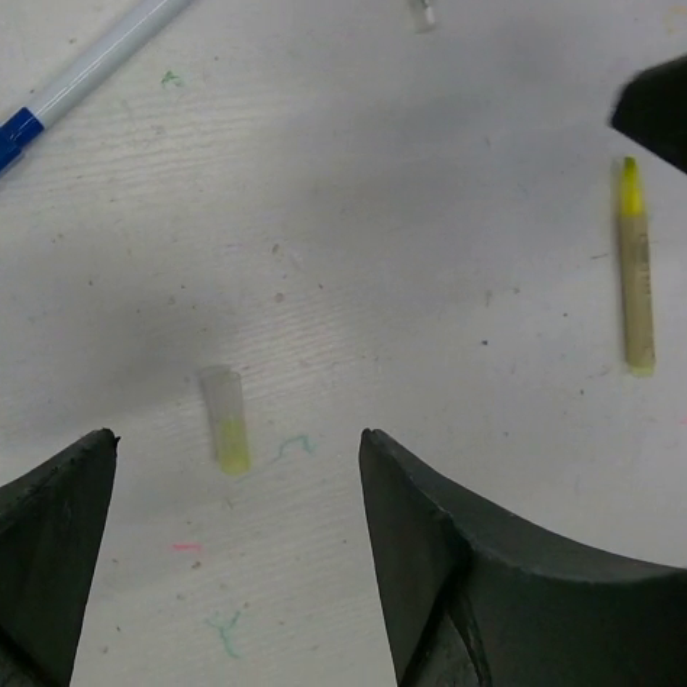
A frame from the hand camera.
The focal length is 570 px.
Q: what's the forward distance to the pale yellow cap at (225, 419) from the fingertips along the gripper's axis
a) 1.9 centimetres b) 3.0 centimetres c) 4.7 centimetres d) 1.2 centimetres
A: c
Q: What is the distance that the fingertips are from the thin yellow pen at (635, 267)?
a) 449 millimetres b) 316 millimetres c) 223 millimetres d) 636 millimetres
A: c
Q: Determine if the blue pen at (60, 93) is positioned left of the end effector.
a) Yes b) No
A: a
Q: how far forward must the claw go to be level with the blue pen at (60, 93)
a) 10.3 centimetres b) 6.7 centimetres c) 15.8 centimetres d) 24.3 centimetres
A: a
